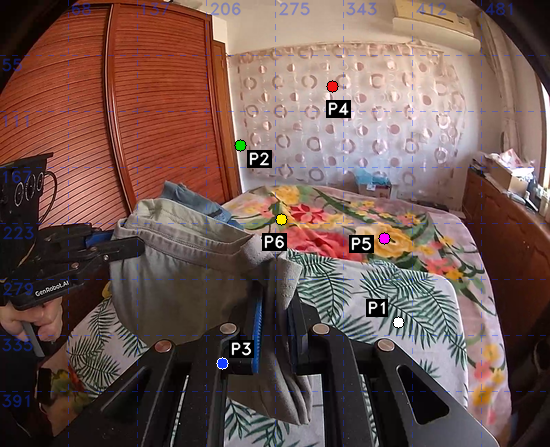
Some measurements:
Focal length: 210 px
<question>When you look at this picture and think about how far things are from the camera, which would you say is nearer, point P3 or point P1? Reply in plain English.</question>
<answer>Point P3, it seems.</answer>
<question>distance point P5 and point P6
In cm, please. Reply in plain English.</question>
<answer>Roughly 50.1cm in a straight line.</answer>
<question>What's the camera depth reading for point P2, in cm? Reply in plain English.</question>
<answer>About 216.6cm from the camera.</answer>
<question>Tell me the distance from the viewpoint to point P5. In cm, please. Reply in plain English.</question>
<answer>Estimated at 87.0cm.</answer>
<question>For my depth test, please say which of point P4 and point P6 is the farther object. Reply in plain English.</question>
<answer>It's point P4.</answer>
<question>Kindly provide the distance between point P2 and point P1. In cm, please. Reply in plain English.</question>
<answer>Just about 228.3cm.</answer>
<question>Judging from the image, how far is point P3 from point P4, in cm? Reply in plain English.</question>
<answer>About 204.5cm apart.</answer>
